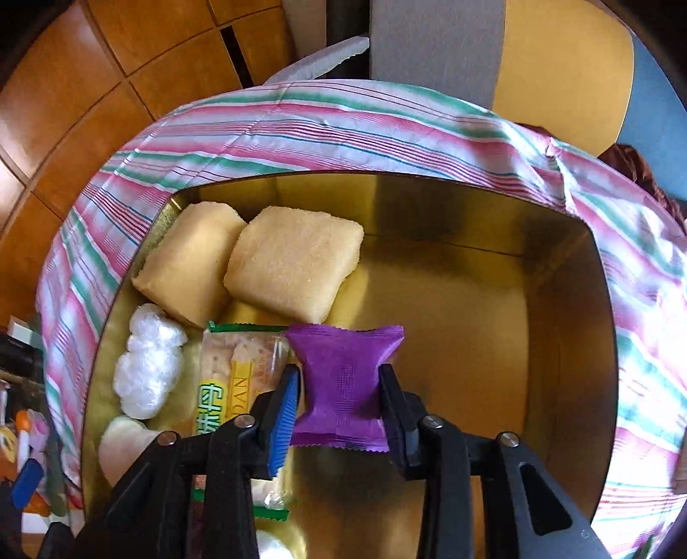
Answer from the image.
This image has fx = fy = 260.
If I drew a straight line from pixel 532,440 to pixel 461,232, how long would it be?
(A) 65.6 cm (B) 38.4 cm (C) 22.5 cm (D) 13.1 cm
Answer: D
I'd like the distance from the camera to pixel 473,292.
(A) 14.4 cm (B) 10.1 cm (C) 20.5 cm
Answer: A
Tell me the distance from the viewpoint to pixel 353,482.
(A) 6.7 cm (B) 11.6 cm
Answer: B
What depth would a depth sensor at the camera report for pixel 433,440?
(A) 22.5 cm (B) 12.6 cm (C) 7.0 cm
Answer: C
Distance of pixel 461,232 from the lens?
(A) 7.5 cm (B) 14.3 cm (C) 3.9 cm
Answer: B
What's the 3D distance pixel 171,265 to pixel 433,440?
(A) 31.5 cm (B) 14.9 cm
Answer: B
How far into the scene is pixel 171,265, counting from the camera?
(A) 8.8 cm (B) 12.6 cm
Answer: B
Estimate the distance that separates pixel 473,292 and pixel 394,297.
(A) 5.0 cm (B) 2.6 cm
Answer: A
